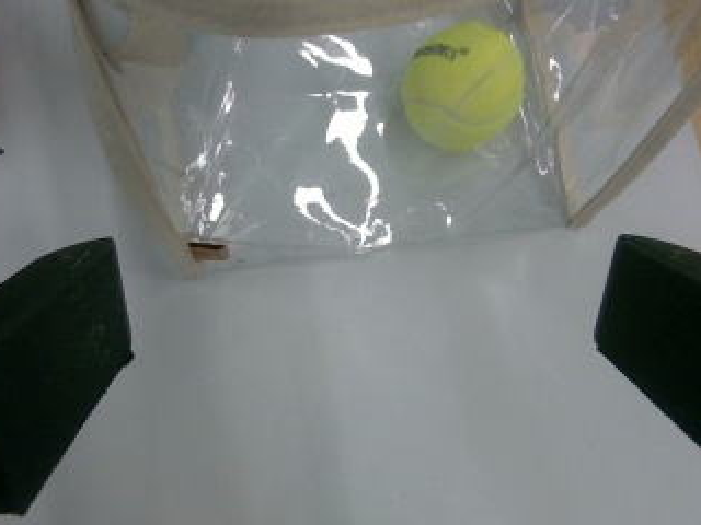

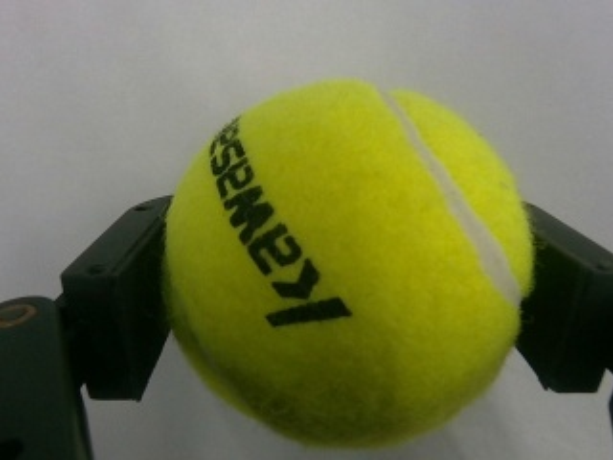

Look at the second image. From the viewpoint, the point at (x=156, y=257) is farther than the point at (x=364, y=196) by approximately 2.7 centimeters.
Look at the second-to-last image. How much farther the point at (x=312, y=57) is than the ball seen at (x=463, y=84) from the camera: 4.6 centimeters.
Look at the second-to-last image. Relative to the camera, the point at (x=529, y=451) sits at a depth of 29.0 centimeters.
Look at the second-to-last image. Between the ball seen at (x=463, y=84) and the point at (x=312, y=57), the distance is 10.3 centimeters.
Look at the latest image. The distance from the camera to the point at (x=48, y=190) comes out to 11.1 centimeters.
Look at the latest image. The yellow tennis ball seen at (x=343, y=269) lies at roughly 5.2 centimeters from the camera.
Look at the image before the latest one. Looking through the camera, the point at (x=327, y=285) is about 28.6 centimeters away.
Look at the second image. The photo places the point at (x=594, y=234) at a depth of 11.7 centimeters.
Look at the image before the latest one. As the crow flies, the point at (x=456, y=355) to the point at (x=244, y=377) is 12.7 centimeters.
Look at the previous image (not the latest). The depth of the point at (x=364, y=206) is 29.6 centimeters.
